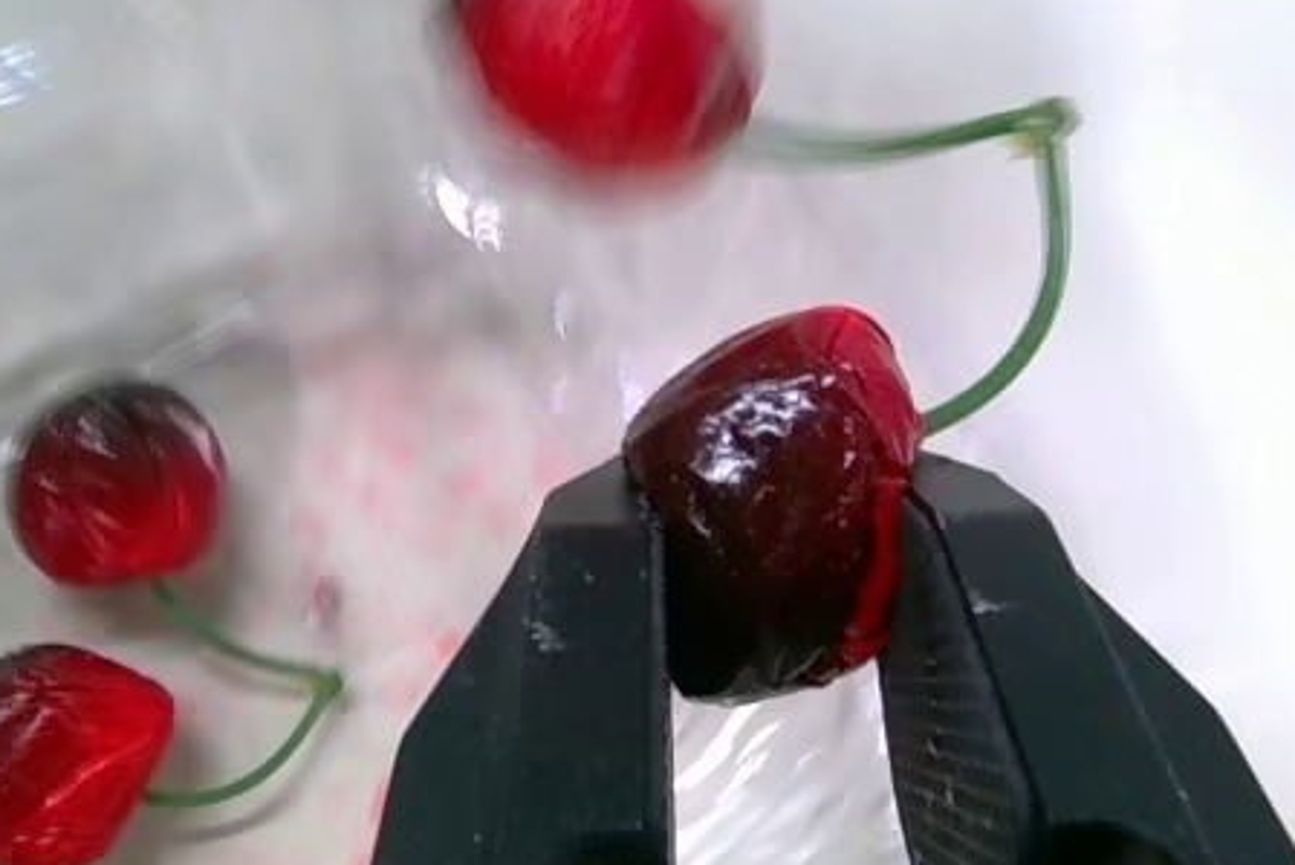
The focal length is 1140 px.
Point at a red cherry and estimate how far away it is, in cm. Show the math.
Location: (770, 461)
Edge pixels: (749, 331), (825, 682)
Size in the image = √((825 − 749)² + (682 − 331)²) = 359 px
Actual size ≈ 2.8 cm
Depth = focal length × actual size ÷ size in the image = 1140 × 2.8 ÷ 359 = 8.9 cm
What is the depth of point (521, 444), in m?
0.197
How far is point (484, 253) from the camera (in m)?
0.204
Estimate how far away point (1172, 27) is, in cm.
26.3
